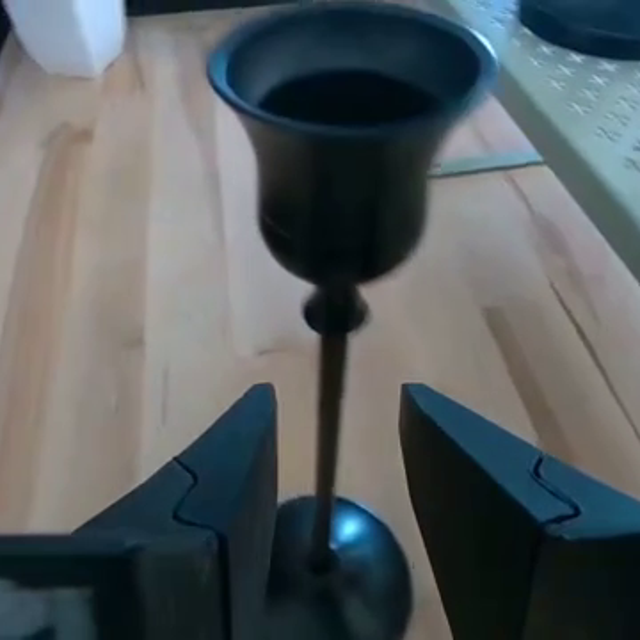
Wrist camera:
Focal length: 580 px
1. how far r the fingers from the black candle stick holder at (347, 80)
About 59mm.
